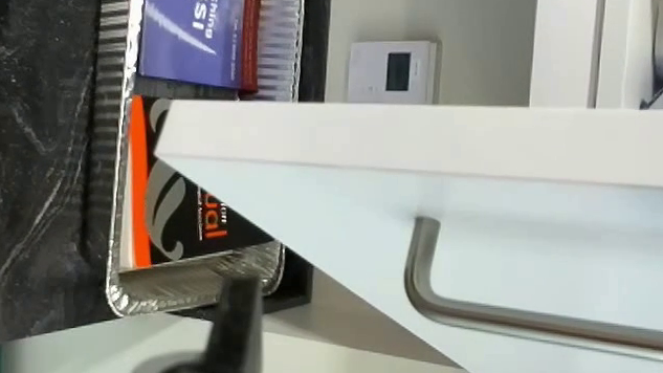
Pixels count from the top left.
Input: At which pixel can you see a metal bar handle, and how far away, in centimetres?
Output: 526,320, 20.5 cm
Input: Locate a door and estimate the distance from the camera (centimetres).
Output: 326,198, 23.3 cm
